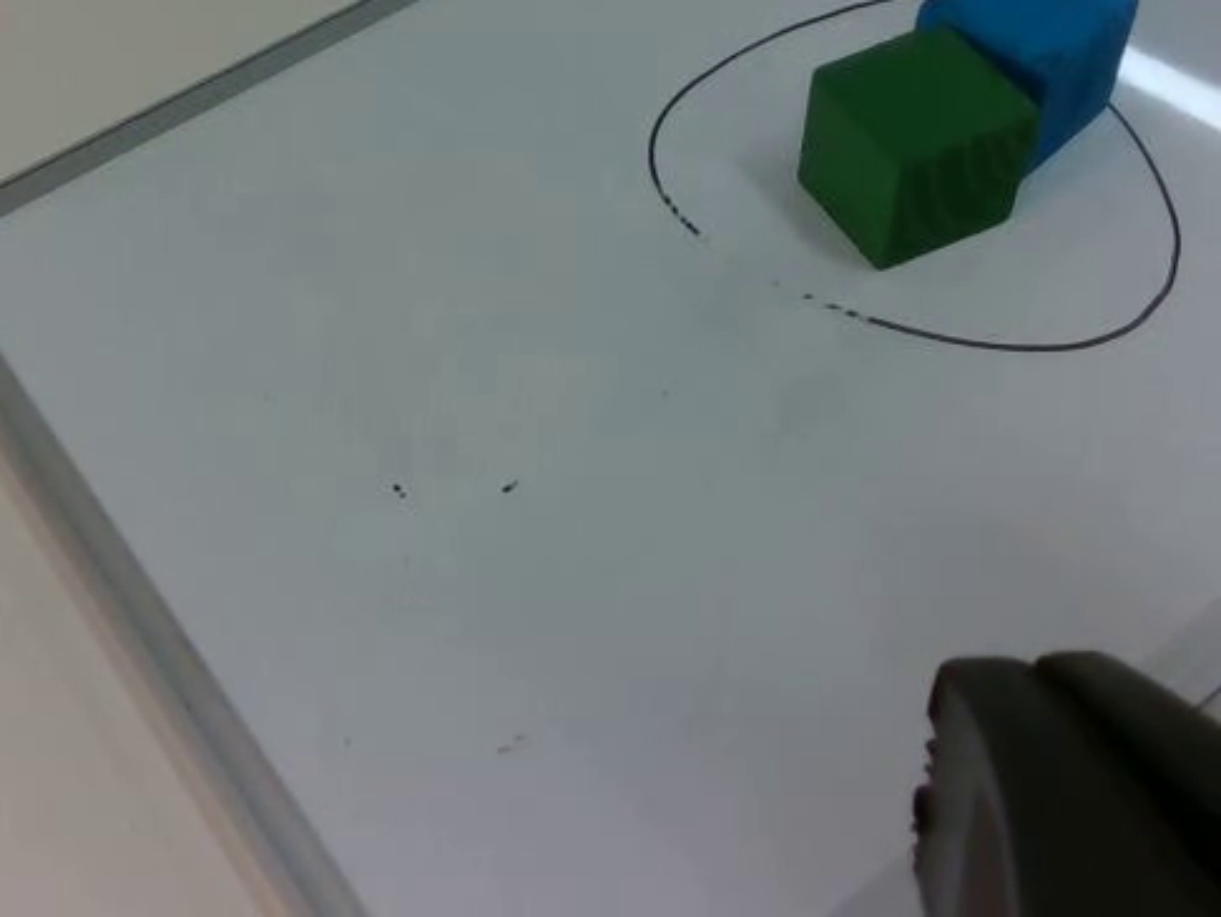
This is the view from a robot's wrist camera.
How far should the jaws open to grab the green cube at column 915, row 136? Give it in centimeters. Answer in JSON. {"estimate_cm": 7.5}
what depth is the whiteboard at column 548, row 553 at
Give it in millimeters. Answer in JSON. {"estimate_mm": 442}
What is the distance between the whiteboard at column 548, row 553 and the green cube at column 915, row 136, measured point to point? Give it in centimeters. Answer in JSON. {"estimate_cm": 16.7}
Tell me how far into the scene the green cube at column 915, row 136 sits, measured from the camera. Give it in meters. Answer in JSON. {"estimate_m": 0.465}
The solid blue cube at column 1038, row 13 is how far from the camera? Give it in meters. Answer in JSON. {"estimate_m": 0.492}
